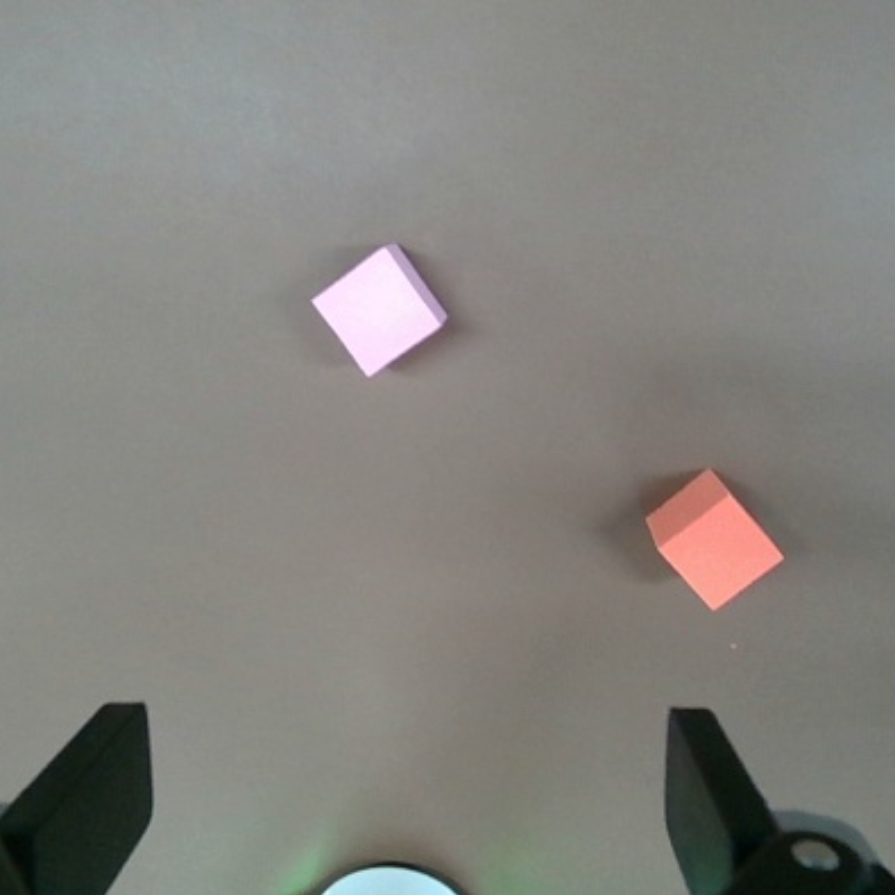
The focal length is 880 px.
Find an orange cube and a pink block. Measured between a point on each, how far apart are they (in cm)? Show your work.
Orange cube: at (710, 540), depth: about 58.5 cm
Pink block: at (377, 309), depth: about 56.5 cm
Difference in the image plane: about 26.7 cm
Depth difference = 58.5 - 56.5 = 2.0 cm
Total distance = sqrt(difference in the image plane^2 + depth difference^2) = sqrt(26.7^2 + 2.0^2) = 26.8 cm
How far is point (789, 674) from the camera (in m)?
0.675
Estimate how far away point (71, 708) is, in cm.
71.6
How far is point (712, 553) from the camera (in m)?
0.587
